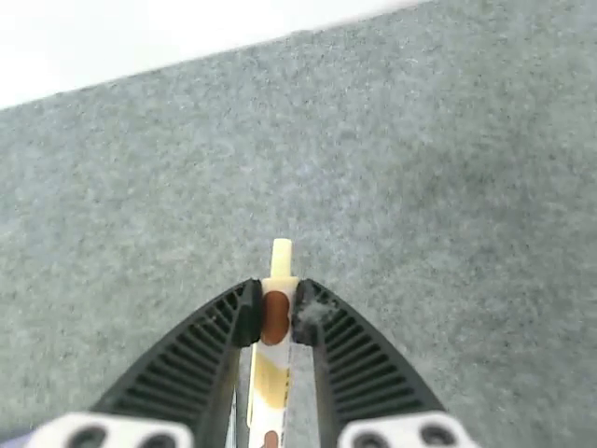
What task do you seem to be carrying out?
I seem to be picking up or moving a slim, pale item over a grey surface.
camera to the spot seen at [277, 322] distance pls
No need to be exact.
The spot seen at [277, 322] sits about 5 in away.
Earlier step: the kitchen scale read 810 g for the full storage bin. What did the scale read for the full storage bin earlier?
The scale read 810 g for the full storage bin.
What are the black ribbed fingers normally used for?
Gripping and holding objects
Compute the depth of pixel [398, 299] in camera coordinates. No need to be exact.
Close to 11 in.
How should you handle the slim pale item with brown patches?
Grip it gently but securely so it doesn't slip or get crushed.
